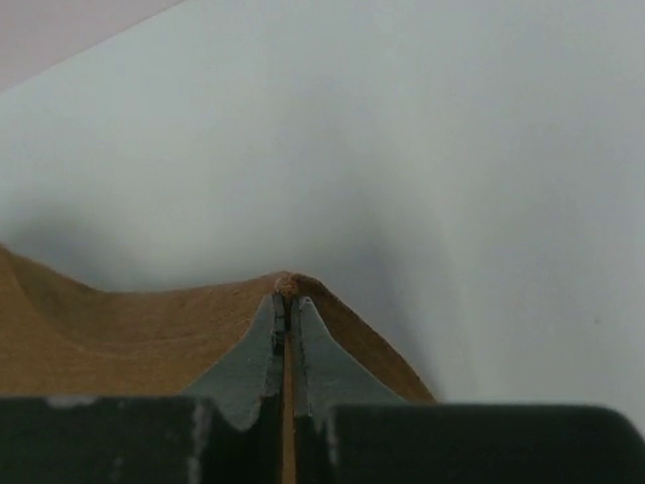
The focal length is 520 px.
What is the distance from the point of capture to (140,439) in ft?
0.106

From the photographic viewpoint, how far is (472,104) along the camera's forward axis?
32.2 cm

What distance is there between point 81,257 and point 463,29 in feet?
1.021

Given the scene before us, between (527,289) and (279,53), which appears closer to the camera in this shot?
(527,289)

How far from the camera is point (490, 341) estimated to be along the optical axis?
28.8 centimetres

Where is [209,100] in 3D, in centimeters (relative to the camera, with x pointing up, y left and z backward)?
(10.6, 8.4, -38.2)

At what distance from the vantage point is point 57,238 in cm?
39.2

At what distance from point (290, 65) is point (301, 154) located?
0.229 ft

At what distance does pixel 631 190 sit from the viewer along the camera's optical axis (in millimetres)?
286

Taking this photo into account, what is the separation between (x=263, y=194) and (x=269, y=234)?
29 millimetres

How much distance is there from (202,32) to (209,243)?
0.531ft

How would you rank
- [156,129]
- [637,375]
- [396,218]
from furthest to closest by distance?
[156,129] > [396,218] > [637,375]

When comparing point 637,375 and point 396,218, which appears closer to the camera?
point 637,375

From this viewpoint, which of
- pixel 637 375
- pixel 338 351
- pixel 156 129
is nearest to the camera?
pixel 338 351

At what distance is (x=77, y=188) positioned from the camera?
39.9 centimetres

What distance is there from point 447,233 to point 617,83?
0.126 meters

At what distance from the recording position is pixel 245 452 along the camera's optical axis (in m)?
0.044

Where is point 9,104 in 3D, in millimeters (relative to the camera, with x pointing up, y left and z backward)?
(113, 256, -409)

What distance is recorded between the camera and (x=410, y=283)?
0.308 m

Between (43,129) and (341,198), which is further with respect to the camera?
(43,129)

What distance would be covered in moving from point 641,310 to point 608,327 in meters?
0.018

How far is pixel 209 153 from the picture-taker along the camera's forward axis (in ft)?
1.213

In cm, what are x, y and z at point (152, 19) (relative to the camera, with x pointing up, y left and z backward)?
(16.1, 12.3, -36.6)
